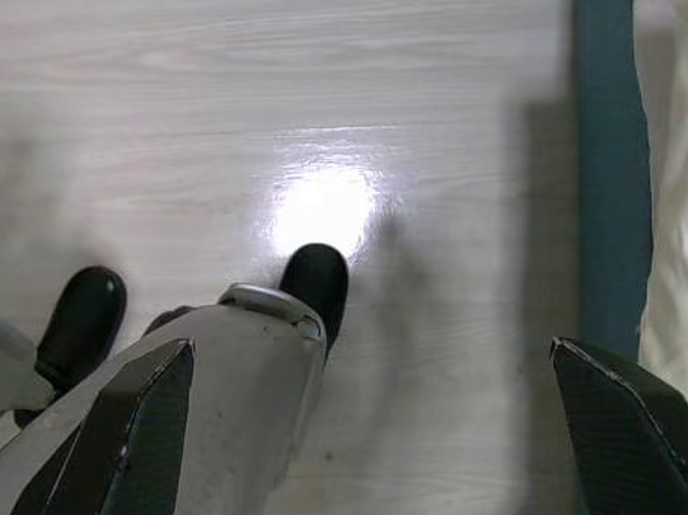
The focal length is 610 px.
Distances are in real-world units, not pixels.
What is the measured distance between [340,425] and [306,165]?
0.902 feet

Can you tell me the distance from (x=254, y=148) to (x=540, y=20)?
0.316 metres

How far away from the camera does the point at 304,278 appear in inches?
23.99

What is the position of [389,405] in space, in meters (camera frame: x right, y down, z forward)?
(0.046, 0.155, 0.646)

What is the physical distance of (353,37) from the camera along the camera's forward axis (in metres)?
0.636

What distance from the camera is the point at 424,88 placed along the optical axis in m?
0.637

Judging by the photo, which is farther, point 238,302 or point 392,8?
point 392,8

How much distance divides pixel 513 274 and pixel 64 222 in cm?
47.2

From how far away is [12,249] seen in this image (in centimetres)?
63.9

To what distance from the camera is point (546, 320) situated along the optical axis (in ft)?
2.104

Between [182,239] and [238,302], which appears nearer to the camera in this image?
[238,302]

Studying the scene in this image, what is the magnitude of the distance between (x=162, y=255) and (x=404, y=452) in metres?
0.329

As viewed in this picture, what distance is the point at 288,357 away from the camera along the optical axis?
0.244 m

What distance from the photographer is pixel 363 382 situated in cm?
64.5

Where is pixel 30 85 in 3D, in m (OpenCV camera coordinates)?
(-0.328, -0.180, 0.635)

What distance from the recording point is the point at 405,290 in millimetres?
641

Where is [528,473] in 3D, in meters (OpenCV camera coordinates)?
(0.194, 0.228, 0.649)

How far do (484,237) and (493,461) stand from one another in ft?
0.774

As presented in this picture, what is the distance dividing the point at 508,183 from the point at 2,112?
531 mm

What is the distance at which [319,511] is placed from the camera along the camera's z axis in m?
0.650
